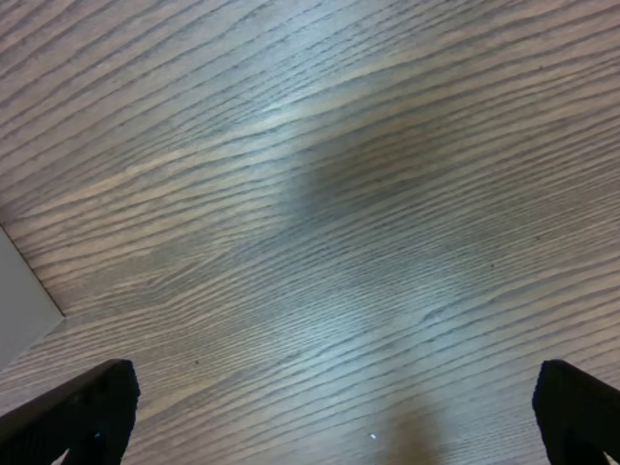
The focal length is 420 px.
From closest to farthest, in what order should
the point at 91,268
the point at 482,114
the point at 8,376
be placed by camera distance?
the point at 482,114 → the point at 91,268 → the point at 8,376

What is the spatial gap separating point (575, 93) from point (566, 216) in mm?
74

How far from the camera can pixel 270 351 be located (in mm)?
305

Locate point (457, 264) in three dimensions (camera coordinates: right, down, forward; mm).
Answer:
(97, 21, 271)

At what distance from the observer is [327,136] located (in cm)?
25.0

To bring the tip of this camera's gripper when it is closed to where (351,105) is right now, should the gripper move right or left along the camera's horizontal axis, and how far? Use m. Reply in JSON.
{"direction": "right", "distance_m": 0.020}

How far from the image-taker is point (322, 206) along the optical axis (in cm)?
26.5

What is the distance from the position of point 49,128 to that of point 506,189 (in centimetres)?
28.3

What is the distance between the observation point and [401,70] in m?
0.234

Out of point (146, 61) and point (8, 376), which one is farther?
point (8, 376)

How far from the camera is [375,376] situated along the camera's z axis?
307mm

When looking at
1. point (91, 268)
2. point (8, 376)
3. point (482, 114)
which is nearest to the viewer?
point (482, 114)

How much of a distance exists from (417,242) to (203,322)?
0.159m

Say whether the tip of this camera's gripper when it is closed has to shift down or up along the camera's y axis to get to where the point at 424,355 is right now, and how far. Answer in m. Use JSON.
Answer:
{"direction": "down", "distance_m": 0.054}

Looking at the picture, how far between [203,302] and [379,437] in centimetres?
17.3

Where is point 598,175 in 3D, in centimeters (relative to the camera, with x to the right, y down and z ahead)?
(17.5, -3.5, 24.4)

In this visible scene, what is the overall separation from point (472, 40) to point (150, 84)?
18.5cm

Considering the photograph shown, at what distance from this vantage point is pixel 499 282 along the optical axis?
27.3 cm

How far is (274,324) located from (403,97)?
17.3 cm

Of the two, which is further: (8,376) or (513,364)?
(8,376)

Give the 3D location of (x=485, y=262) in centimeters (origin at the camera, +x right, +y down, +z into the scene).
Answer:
(11.5, 2.0, 26.9)

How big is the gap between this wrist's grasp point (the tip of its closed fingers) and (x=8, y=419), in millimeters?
59

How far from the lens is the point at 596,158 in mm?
241

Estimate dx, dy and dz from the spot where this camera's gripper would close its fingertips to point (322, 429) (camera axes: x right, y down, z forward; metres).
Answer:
(0.006, 0.120, 0.232)

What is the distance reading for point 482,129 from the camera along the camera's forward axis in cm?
24.1

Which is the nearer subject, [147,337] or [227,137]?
[227,137]

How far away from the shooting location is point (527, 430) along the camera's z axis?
314mm
